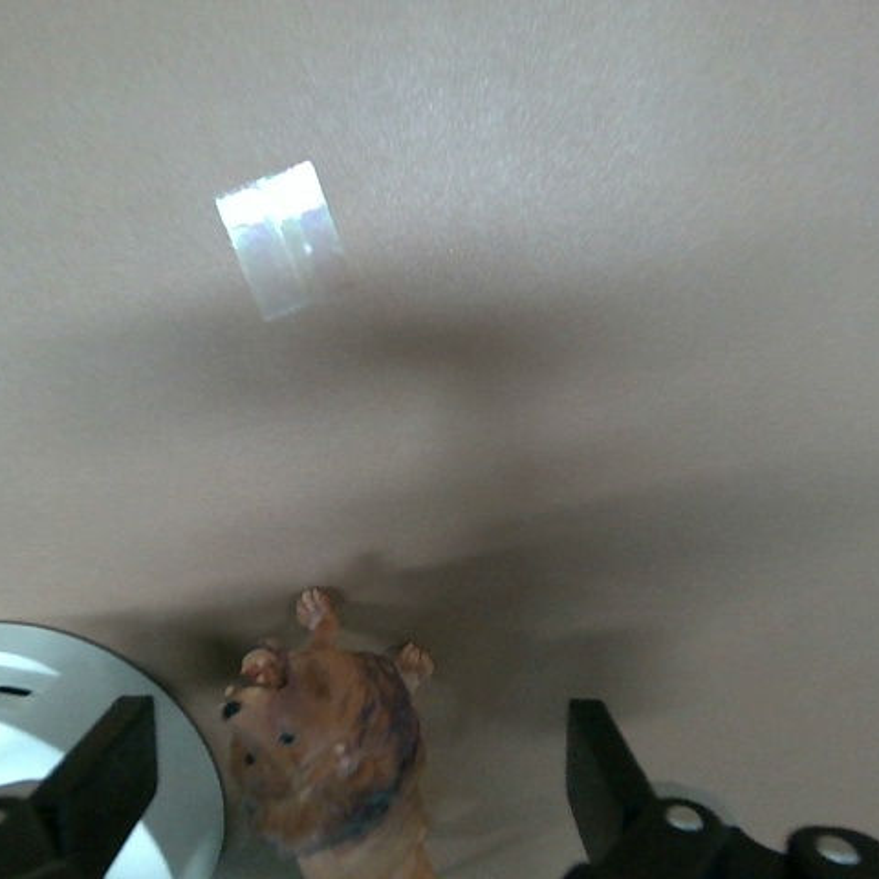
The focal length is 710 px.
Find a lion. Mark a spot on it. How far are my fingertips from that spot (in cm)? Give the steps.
Where the fingertips would meet: pixel (364, 715), depth ≈ 16.4 cm
Lion: pixel (330, 742), depth ≈ 12.2 cm
Forward = object depth − fingertip depth = 12.2 − 16.4 = -4.2 cm
Right of the fingertips ≈ -0.3 cm
Down from the fingertips ≈ -1.1 cm
Total distance = √(forward² + right² + down²) = √((-4.2)² + (-0.3)² + (-1.1)²) = 4.4 cm
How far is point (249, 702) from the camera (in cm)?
12.6
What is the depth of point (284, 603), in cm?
18.6
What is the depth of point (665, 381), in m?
0.168
